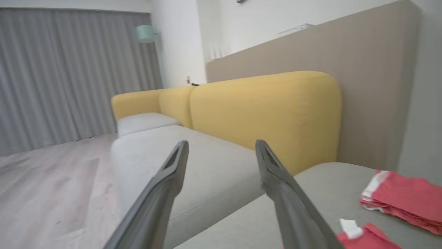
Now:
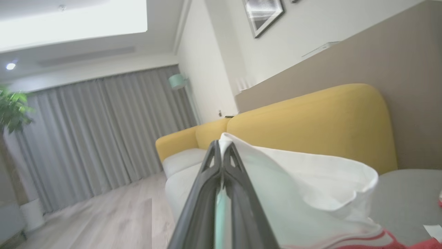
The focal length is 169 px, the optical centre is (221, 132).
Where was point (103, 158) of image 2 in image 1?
[46, 107]
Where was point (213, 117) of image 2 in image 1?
[181, 82]
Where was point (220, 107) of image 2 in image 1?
[189, 73]
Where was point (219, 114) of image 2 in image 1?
[187, 81]
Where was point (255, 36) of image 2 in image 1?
[237, 1]
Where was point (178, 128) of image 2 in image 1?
[141, 87]
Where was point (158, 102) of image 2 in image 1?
[121, 53]
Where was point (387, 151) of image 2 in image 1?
[330, 142]
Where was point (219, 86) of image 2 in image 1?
[191, 48]
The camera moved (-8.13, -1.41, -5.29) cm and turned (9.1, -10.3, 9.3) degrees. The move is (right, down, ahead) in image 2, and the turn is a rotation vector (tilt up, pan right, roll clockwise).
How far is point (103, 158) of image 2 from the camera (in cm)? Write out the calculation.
Match in image 1: (46, 107)
Lens distortion: too large to triangulate
Depth by eye ≈ 297.1 cm
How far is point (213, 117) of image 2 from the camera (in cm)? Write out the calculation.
Match in image 1: (181, 82)
Lens distortion: small
With the camera's turn undone = (181, 82) rotated by (-9.1, 10.3, -9.3) degrees = (208, 115)
Shift in x = 208 - 213 = -5 px, too small to triangulate
Depth by eye ≈ 263.7 cm
